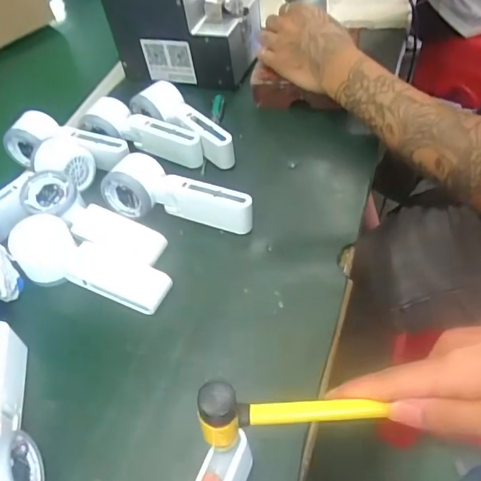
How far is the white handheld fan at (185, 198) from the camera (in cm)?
52.6
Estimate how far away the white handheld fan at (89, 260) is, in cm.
47.6
